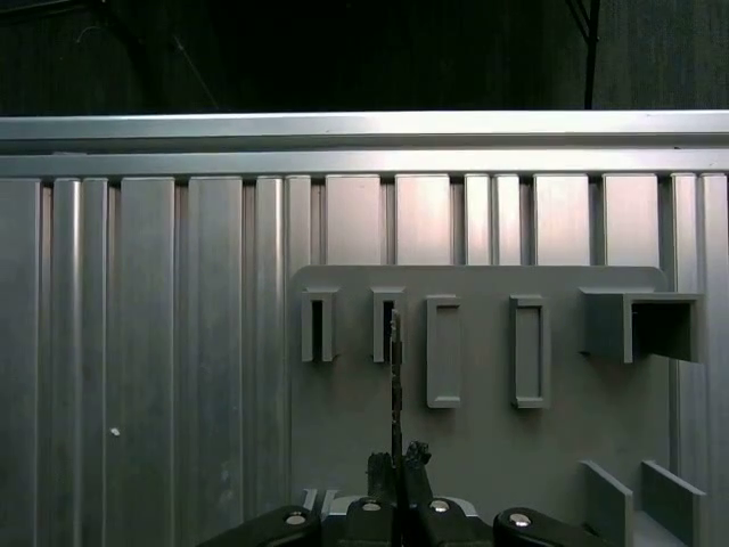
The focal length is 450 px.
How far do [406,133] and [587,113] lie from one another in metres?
0.104

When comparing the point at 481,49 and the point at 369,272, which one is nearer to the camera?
the point at 369,272

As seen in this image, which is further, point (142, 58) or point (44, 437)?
point (142, 58)

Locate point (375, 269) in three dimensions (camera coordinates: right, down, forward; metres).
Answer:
(0.007, -0.006, 0.248)

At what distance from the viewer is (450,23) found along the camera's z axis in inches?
41.69

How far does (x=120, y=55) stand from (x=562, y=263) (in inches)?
47.15

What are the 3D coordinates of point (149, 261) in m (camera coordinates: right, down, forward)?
(-0.121, -0.010, 0.256)

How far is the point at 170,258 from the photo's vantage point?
256 mm

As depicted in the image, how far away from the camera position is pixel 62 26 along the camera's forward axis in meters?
1.075

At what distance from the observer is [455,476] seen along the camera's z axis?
9.70 inches

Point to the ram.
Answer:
(396,375)

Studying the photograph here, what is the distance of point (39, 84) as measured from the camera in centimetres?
108.1

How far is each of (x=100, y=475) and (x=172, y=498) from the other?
0.043m

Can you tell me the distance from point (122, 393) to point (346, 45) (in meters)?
1.019

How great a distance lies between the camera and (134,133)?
256mm

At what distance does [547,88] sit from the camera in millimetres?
1053

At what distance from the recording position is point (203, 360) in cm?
25.4

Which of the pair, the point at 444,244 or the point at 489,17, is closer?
the point at 444,244

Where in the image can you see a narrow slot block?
[387, 327]
